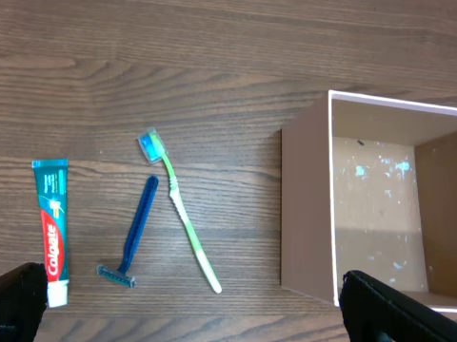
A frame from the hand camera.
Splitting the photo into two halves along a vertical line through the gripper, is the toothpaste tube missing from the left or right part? Right
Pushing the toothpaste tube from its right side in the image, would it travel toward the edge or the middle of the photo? The edge
